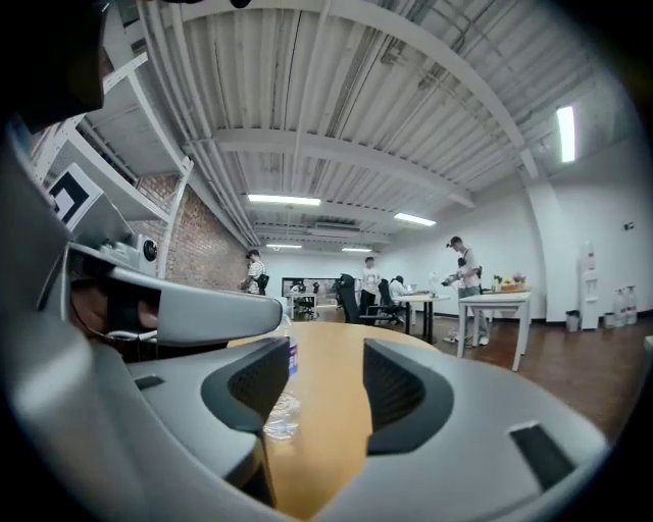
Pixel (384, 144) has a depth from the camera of 1.79 m.
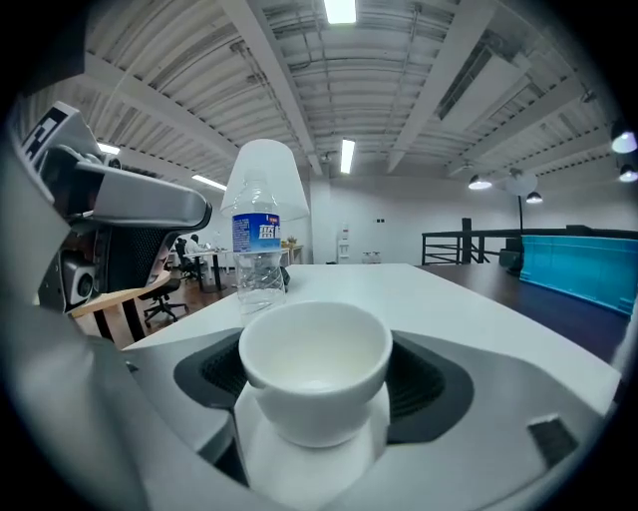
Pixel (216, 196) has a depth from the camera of 4.09 m.
